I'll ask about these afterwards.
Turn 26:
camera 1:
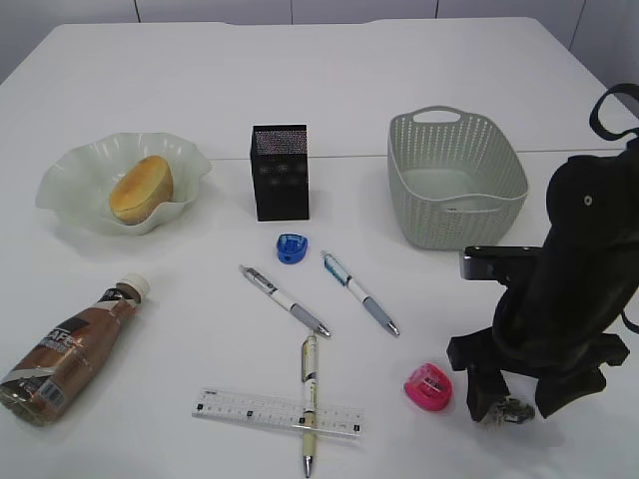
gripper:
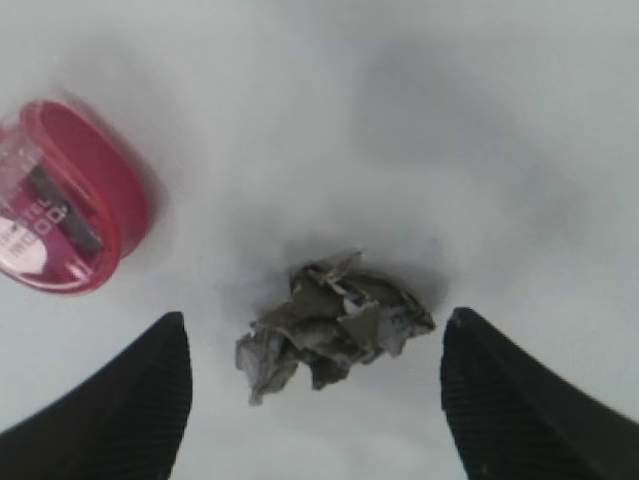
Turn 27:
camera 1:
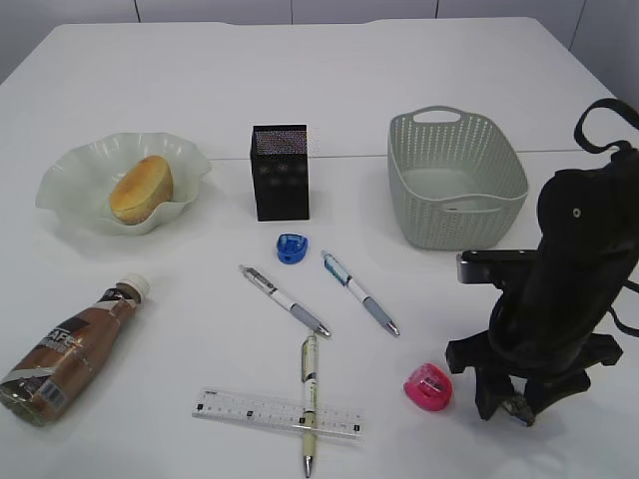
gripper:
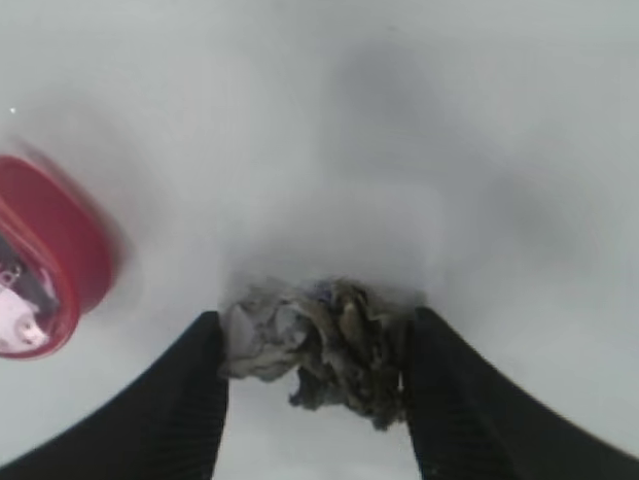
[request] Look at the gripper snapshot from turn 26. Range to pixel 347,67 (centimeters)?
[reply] 10.8cm
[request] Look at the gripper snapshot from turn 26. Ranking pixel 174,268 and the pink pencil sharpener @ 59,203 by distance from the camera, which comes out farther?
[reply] Pixel 174,268
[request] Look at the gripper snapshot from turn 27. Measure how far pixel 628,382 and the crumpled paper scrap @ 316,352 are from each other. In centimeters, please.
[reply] 7.8cm
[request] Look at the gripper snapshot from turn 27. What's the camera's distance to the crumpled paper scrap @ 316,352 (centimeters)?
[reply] 11.2cm
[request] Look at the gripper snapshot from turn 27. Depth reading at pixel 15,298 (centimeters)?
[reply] 10.6cm
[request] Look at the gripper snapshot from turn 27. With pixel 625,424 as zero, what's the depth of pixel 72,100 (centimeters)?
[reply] -2.7cm
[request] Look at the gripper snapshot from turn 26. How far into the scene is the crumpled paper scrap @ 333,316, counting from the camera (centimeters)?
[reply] 12.2cm
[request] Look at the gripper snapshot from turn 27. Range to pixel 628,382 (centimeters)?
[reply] 12.6cm
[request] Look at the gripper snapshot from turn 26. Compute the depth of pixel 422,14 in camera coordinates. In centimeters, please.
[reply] 10.1cm
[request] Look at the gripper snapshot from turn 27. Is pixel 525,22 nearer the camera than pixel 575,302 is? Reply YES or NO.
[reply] YES
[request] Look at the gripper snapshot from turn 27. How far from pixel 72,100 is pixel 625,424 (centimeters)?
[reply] 15.2cm
